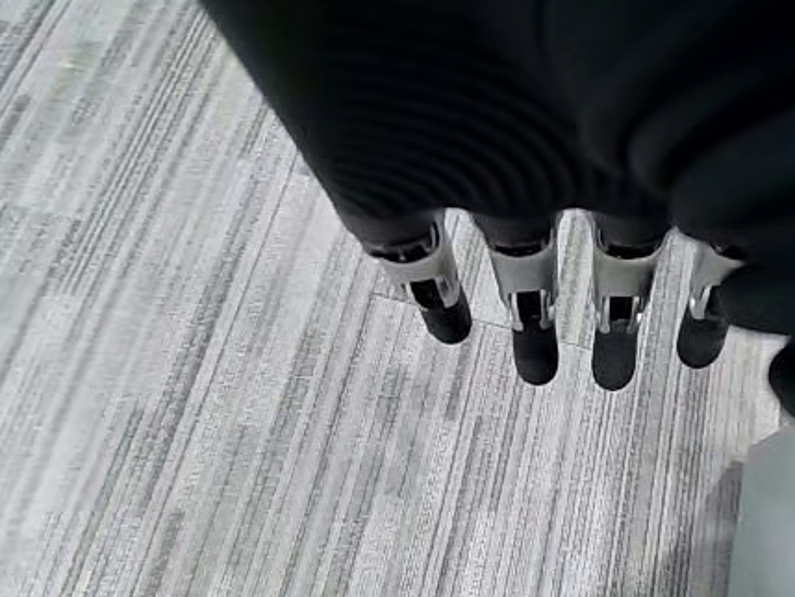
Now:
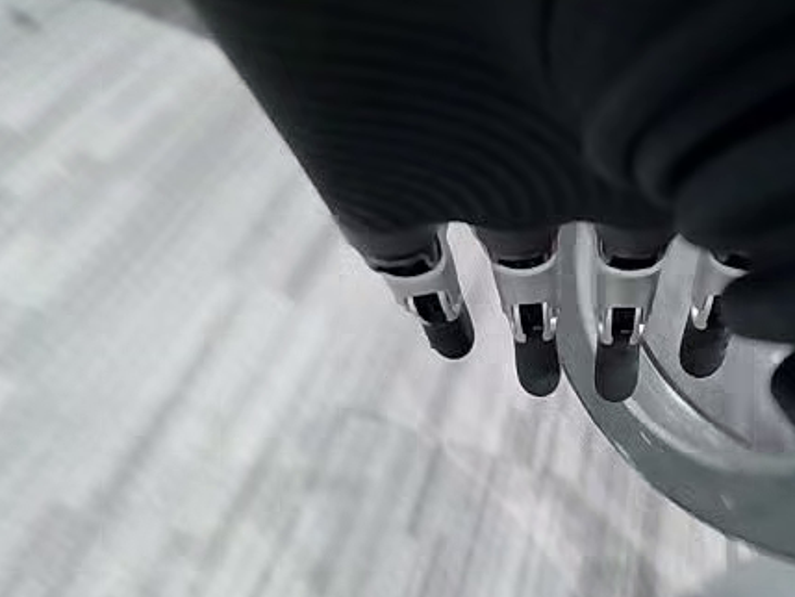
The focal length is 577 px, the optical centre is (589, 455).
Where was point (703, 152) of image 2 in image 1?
on the gripper
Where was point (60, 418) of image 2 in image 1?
[160, 315]
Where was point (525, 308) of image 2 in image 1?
on the gripper
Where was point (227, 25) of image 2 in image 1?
on the gripper
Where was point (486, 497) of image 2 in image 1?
hidden
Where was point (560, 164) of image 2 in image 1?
on the gripper
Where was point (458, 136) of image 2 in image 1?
on the gripper
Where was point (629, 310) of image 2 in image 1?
on the gripper
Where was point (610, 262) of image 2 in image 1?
on the gripper
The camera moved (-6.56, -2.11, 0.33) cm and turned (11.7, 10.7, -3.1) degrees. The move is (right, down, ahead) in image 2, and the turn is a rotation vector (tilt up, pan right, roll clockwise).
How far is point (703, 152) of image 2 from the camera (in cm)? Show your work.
Same point in image 1: it moves with the camera, so can't triangulate
Estimated depth ≈ 5.9 cm
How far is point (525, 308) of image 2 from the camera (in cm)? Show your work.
Same point in image 1: it moves with the camera, so can't triangulate
Estimated depth ≈ 16.7 cm
